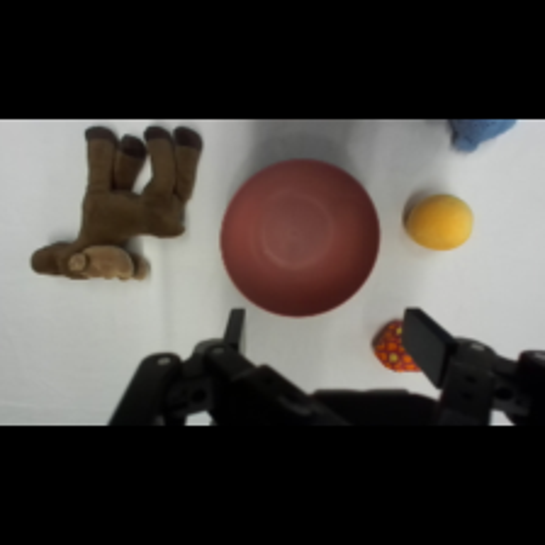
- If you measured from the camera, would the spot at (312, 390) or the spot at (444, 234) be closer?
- the spot at (444, 234)
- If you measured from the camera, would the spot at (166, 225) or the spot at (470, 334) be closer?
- the spot at (166, 225)
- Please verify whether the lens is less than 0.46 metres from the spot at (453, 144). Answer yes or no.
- yes
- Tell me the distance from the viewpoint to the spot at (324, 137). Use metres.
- 0.347 metres
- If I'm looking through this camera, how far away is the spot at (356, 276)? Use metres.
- 0.348 metres
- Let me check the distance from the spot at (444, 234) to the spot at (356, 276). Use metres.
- 0.104 metres
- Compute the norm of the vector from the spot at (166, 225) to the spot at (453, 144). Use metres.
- 0.349 metres
